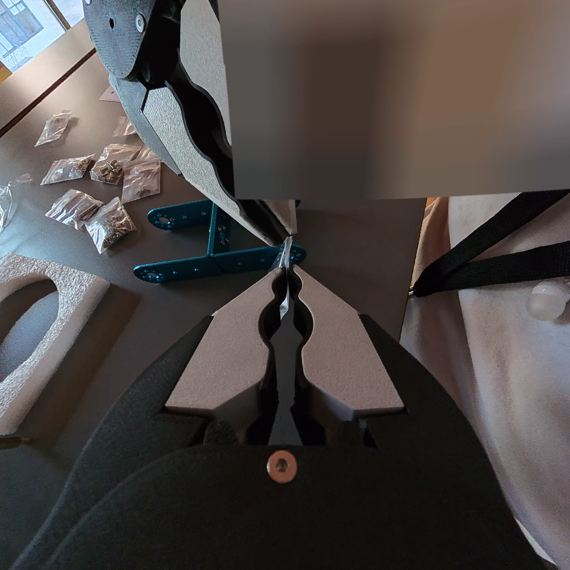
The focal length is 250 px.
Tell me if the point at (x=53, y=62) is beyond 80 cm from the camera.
no
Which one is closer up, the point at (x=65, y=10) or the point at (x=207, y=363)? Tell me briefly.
That's the point at (x=207, y=363).
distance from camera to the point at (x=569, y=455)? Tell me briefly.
Estimated at 9.9 cm.
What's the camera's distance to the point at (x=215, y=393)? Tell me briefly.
It's roughly 6.8 cm from the lens.
